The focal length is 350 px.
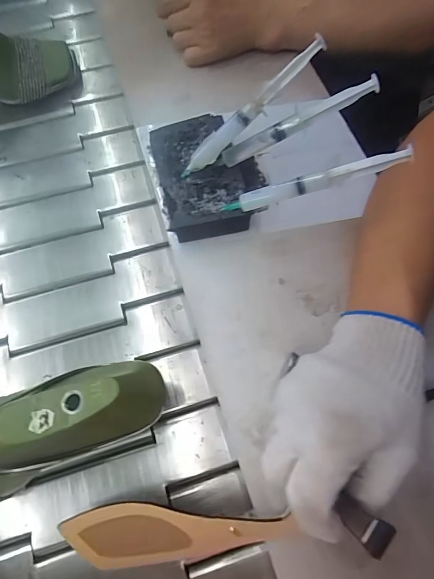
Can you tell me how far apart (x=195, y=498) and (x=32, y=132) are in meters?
0.509

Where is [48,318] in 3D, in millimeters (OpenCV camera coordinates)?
(-188, 33, 394)

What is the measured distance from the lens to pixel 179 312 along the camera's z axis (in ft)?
1.306

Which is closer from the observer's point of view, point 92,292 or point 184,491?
point 184,491

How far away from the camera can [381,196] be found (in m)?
0.355

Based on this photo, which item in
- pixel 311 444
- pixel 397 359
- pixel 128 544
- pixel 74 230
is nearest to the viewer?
pixel 311 444

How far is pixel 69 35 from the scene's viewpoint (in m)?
0.571

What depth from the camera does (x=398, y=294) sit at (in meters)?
0.271

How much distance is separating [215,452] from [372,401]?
181 mm

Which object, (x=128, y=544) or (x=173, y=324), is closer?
(x=128, y=544)

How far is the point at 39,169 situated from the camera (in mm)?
475

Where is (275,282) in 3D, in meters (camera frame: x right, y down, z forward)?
(0.059, -0.007, 0.357)

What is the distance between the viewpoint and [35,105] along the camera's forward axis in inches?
19.77

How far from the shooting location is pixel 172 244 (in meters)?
0.366

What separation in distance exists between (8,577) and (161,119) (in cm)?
51.4

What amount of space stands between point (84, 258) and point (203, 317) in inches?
6.98

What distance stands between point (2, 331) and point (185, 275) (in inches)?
8.49

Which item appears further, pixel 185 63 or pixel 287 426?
pixel 185 63

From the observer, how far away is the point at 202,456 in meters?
0.345

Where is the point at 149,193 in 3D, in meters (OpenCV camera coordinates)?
(-0.087, -0.124, 0.457)

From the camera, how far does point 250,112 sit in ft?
1.085

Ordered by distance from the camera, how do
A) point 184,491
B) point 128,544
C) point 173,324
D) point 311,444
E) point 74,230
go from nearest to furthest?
point 311,444, point 128,544, point 184,491, point 173,324, point 74,230

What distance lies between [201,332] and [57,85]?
1.387ft
